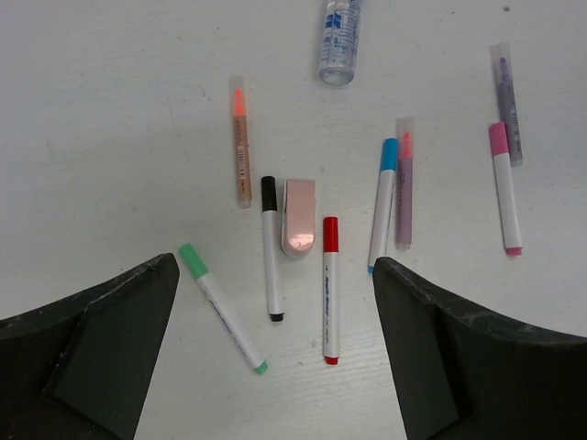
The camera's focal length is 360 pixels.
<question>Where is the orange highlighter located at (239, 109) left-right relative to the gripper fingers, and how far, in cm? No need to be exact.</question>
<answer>4 to the left</answer>
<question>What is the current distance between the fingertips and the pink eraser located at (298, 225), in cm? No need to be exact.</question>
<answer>13</answer>
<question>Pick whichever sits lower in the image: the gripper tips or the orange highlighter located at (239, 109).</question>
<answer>the gripper tips</answer>
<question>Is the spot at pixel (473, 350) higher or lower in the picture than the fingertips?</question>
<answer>lower</answer>
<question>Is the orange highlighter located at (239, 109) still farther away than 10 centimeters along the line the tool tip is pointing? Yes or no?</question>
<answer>yes</answer>
